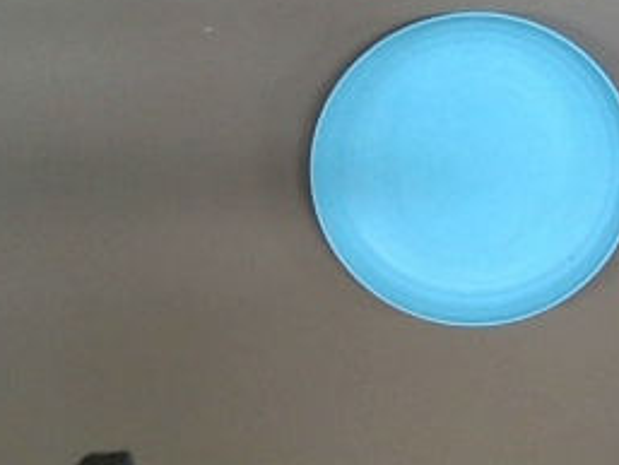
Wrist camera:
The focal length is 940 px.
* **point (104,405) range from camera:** 68.0 centimeters.
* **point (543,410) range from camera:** 63.5 centimeters.
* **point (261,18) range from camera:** 56.9 centimeters.
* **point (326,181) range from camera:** 58.9 centimeters.
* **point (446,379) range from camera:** 63.7 centimeters.
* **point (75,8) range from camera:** 58.4 centimeters.
